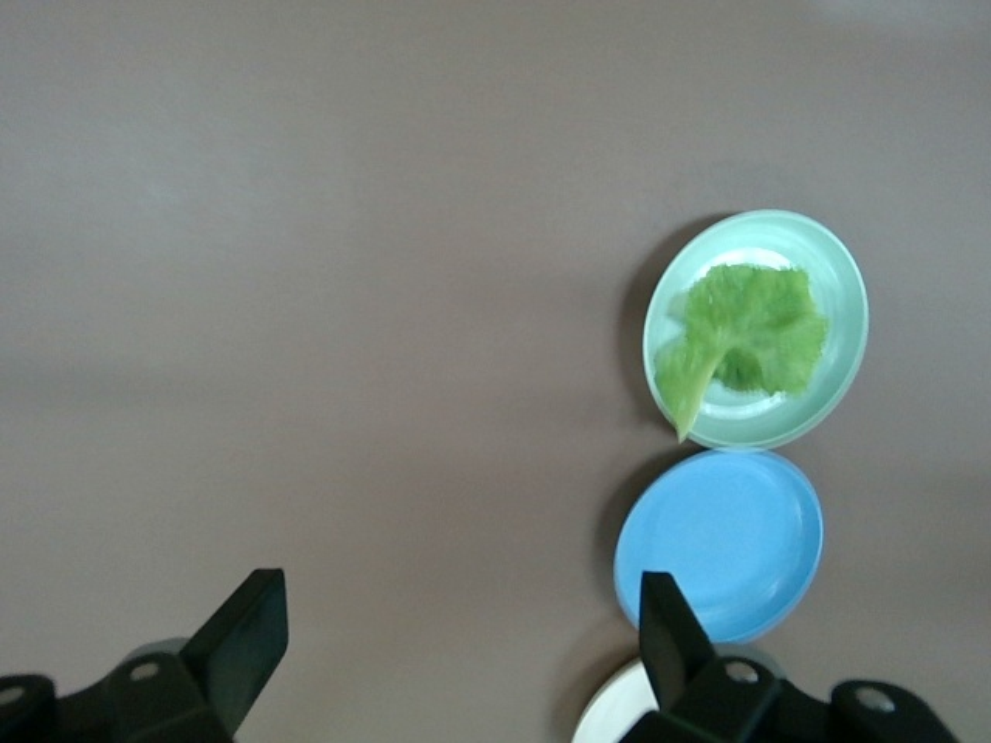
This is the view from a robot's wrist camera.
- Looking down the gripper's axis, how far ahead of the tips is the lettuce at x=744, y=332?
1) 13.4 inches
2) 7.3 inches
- 1
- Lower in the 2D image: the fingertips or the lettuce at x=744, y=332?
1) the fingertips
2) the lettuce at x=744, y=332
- 1
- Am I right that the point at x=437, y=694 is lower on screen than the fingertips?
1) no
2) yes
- 2
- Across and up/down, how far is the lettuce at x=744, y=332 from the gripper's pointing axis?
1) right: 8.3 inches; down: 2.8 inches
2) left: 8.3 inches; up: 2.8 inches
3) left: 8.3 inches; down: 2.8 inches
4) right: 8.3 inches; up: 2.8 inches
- 4
